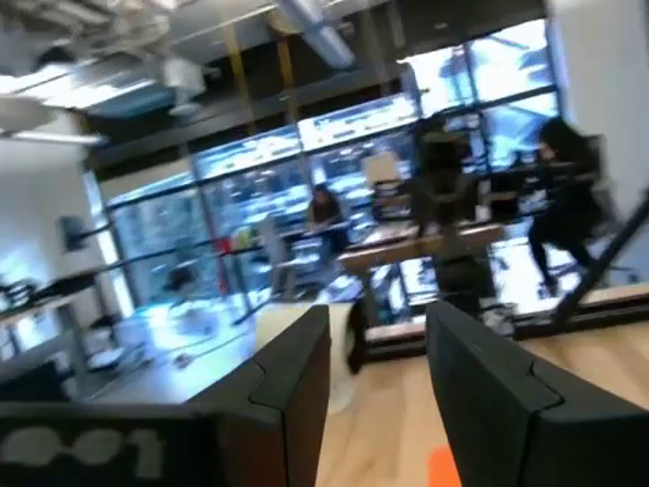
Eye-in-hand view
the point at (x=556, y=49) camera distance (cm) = 376
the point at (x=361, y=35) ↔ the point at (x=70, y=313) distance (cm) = 363
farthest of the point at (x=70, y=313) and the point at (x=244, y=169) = point at (x=244, y=169)
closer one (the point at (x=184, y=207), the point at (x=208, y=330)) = point at (x=208, y=330)
